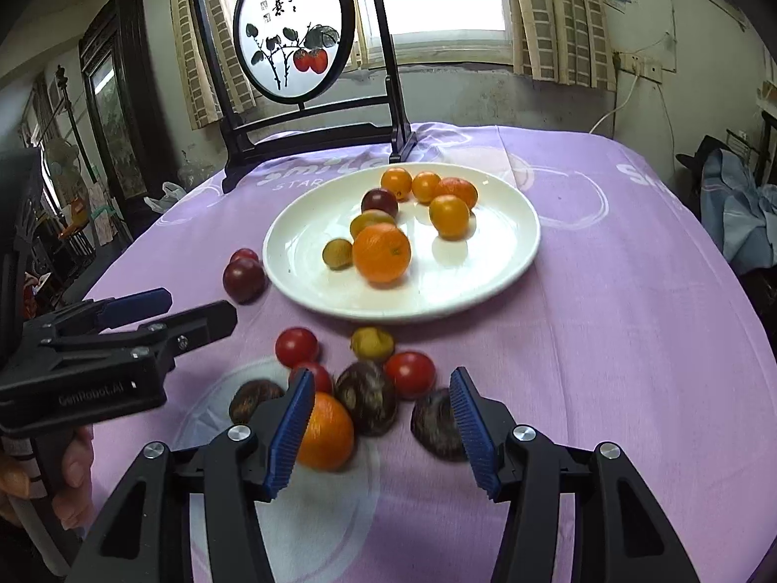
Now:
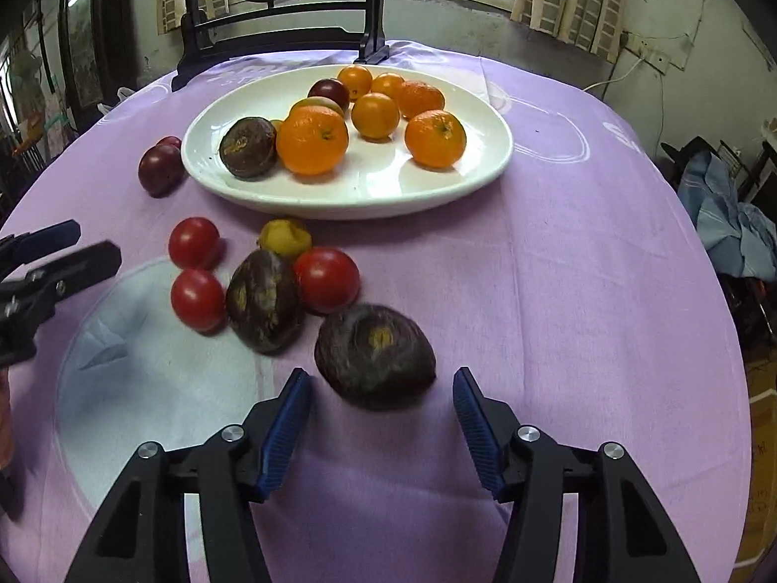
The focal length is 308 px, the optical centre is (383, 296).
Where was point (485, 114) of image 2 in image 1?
[514, 200]
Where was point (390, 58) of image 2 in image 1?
[419, 144]
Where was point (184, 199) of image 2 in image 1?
[272, 308]
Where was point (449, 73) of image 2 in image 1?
[474, 155]
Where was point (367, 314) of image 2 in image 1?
[447, 395]
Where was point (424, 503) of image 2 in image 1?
[498, 525]
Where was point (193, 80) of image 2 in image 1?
[242, 182]
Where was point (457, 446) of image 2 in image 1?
hidden
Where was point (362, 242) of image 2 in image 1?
[431, 336]
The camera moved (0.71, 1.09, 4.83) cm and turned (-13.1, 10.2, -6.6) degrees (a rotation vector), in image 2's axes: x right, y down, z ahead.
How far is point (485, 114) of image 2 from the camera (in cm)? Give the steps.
Same point in image 1: (514, 200)
Lens distortion: too large to triangulate
Depth ~ 22.4 cm
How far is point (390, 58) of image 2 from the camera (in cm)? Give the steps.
Same point in image 1: (419, 144)
Lens distortion: too large to triangulate
Depth ~ 37.6 cm
